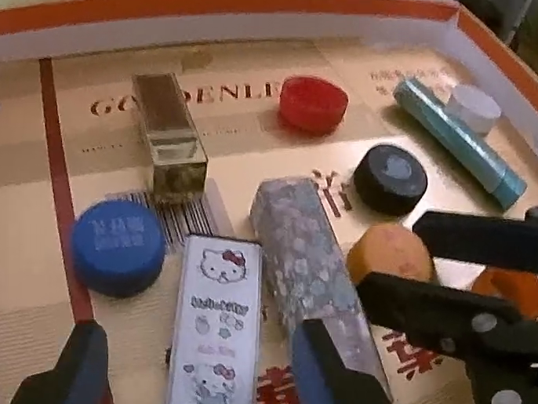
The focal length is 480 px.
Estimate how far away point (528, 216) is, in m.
0.139
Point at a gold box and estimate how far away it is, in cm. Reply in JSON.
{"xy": [170, 137], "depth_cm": 16.1}
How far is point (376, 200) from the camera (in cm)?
18.0
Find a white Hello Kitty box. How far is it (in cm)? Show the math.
Location: (209, 365)
Endpoints: (170, 360), (257, 368)
Apparent size = √((257 − 170)² + (368 − 360)²) = 87 px
Real size ≈ 2.4 cm
Depth = focal length × real size / apparent size = 480 × 2.4 / 87 = 13.2 cm
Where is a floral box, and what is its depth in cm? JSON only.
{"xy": [306, 271], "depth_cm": 13.9}
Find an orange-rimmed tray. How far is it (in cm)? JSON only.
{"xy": [194, 4], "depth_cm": 22.5}
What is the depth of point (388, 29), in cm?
26.8
